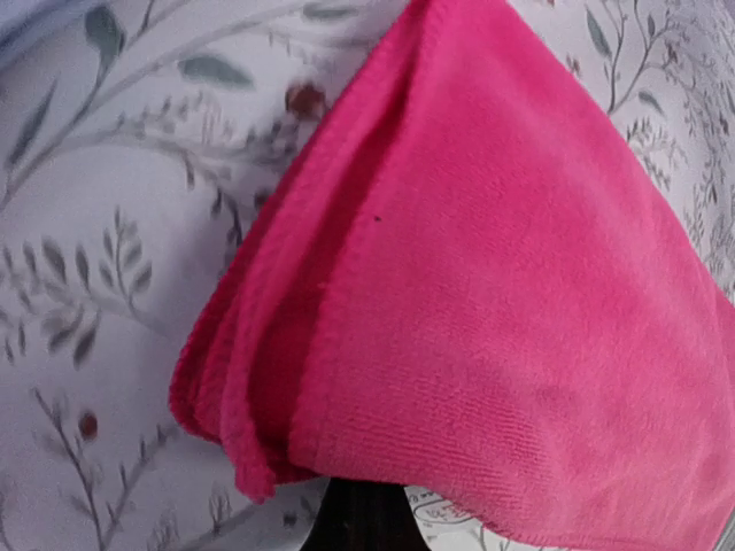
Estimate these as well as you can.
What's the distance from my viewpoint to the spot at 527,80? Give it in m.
0.117 m
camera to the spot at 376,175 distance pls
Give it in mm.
98 mm
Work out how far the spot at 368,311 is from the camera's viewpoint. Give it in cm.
9.4 cm
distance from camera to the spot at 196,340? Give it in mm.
82 mm
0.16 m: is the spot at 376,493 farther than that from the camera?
nope
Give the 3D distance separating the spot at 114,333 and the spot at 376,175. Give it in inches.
3.0 in
